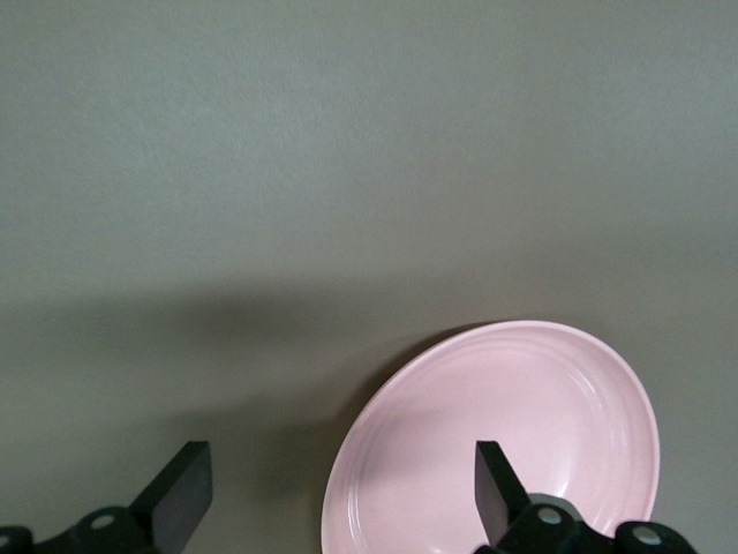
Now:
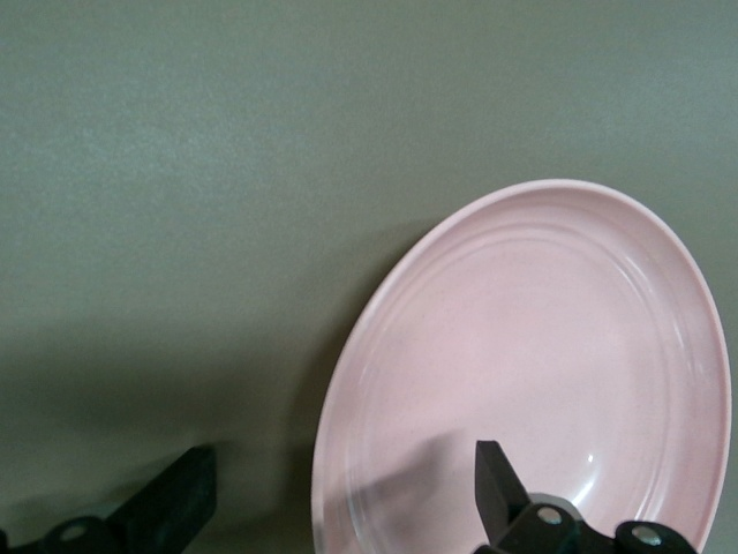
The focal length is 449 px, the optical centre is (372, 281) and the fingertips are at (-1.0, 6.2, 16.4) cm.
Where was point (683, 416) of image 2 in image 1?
[623, 461]
